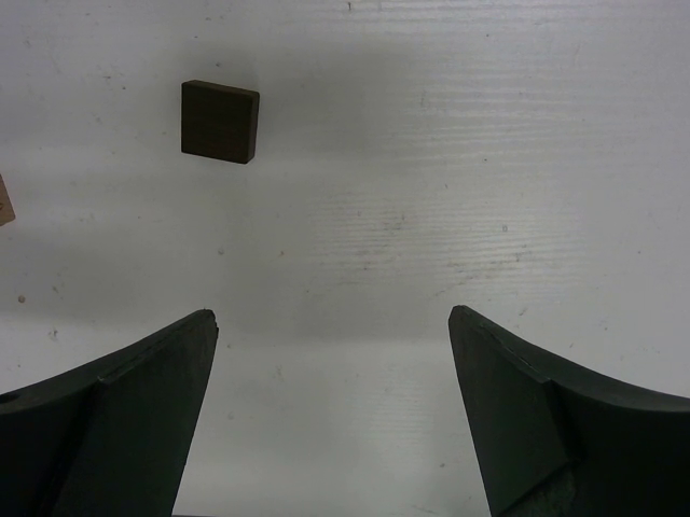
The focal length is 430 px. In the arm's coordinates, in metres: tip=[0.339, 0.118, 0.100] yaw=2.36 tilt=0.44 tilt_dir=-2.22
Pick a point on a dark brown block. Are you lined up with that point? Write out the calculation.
Dark brown block: pixel (220, 121)
Where the gripper would land: (346, 237)
Offset right in the image ≈ -0.051 m
Offset up in the image ≈ 0.059 m
Image right, in the arm's axes = (cos(yaw), sin(yaw)) = (cos(2.36), sin(2.36)) = (-0.710, 0.704)
Image up, in the arm's axes = (-sin(yaw), cos(yaw)) = (-0.704, -0.710)
Move = offset right · image right + offset up · image up = -0.051 · (-0.710, 0.704) + 0.059 · (-0.704, -0.710) = (-0.005, -0.078) m
Target = tip + move = (0.339, 0.118) + (-0.005, -0.078) = (0.334, 0.040) m
Distance to move = √((-0.005)² + (-0.078)²) = 0.078 m
Lined up (within 0.02 m)? 0.078 ≥ 0.02, so no
